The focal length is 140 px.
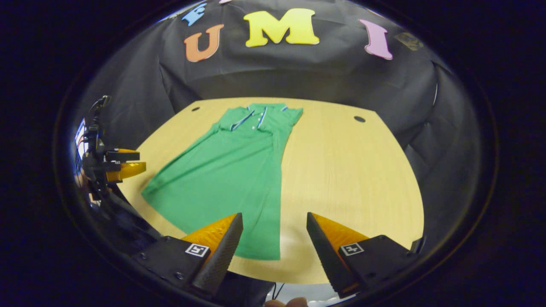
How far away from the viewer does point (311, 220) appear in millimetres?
123

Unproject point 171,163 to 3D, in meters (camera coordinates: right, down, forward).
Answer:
(-0.313, 0.024, 0.333)

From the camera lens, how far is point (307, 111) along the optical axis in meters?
0.543

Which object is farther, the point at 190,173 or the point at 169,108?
the point at 169,108

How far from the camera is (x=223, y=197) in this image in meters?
0.262

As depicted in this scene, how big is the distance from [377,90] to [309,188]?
66.1cm

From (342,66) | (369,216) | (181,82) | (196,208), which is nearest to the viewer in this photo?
(369,216)

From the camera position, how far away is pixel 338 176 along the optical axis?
28.9 centimetres

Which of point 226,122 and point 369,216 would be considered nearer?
point 369,216

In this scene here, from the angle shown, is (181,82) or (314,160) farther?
(181,82)

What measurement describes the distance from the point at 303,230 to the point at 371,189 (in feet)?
0.626

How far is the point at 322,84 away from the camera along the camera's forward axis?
54.1 cm

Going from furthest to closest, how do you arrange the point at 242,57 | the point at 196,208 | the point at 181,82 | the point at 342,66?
1. the point at 181,82
2. the point at 242,57
3. the point at 342,66
4. the point at 196,208

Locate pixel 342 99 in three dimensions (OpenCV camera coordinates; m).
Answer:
(0.352, -0.334, 0.574)

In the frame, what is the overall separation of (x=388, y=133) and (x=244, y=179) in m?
0.580

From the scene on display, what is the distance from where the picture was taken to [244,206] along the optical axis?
0.246 m

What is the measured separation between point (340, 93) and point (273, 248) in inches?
28.73

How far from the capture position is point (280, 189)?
0.273 metres

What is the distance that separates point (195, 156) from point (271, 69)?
55.7 cm

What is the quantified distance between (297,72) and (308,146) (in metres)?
0.444

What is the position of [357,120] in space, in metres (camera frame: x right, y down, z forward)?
(0.355, -0.178, 0.482)

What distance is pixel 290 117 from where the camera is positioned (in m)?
0.488

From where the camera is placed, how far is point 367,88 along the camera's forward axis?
472mm
